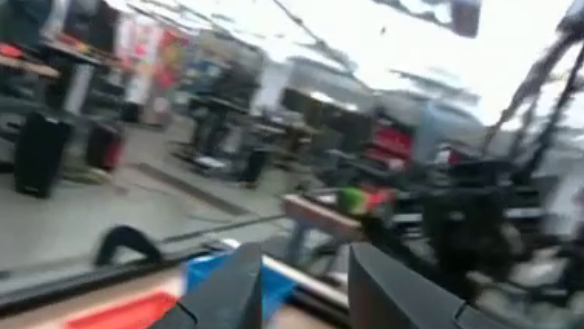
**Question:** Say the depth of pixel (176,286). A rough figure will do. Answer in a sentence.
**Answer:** It's 0.7 m away.

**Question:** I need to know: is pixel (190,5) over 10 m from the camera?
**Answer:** No

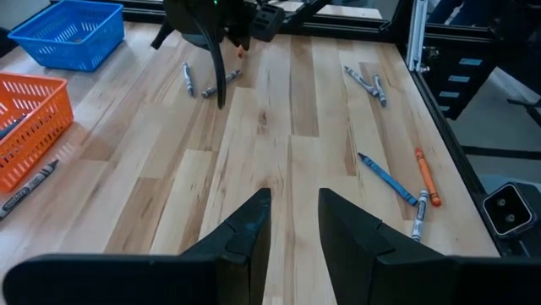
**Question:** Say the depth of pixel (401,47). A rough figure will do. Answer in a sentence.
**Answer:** It's 0.6 m away.

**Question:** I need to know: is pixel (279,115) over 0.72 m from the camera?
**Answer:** No

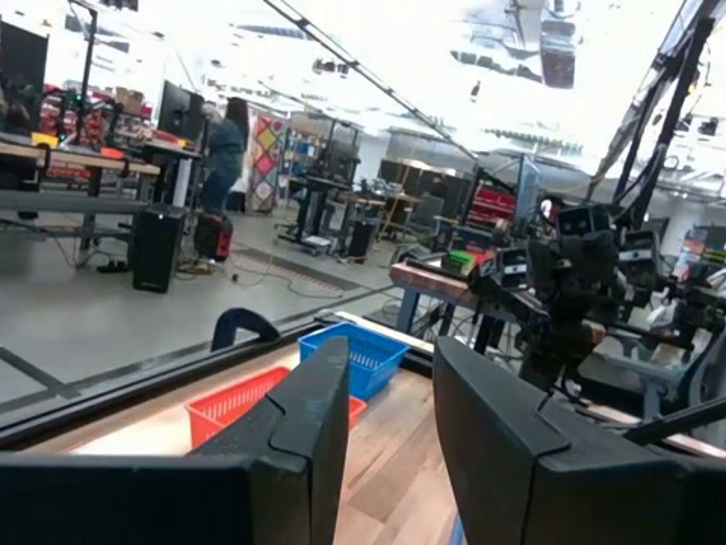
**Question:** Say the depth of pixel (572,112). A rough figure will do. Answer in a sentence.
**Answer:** It's 4.8 m away.

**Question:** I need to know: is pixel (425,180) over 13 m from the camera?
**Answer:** No

